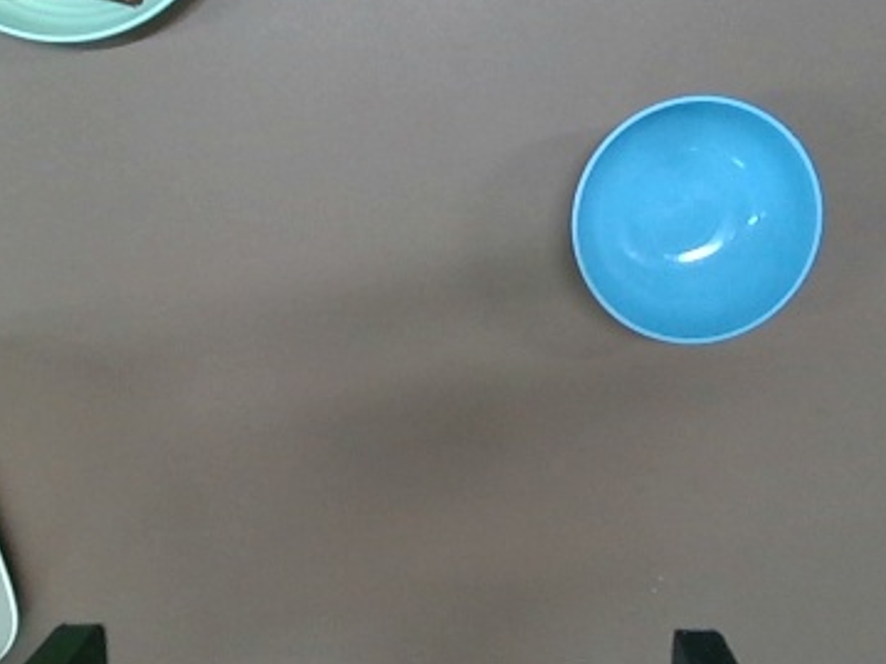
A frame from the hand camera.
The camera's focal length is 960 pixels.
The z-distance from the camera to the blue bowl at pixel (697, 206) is 21.6 inches.
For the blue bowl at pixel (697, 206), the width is 5.2 inches.
